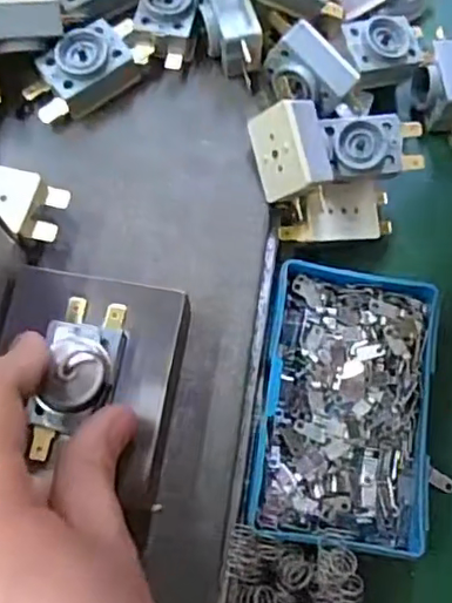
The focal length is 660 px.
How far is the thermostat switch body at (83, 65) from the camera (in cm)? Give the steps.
Edge pixels: (38, 114), (133, 52)
Physical span ~ 5.2 cm
Span in the image = sqrt((133 - 38)**2 + (114 - 52)**2) = 113 px
Distance = focal length * physical span / span in the image = 660 * 5.2 / 113 = 30.4 cm
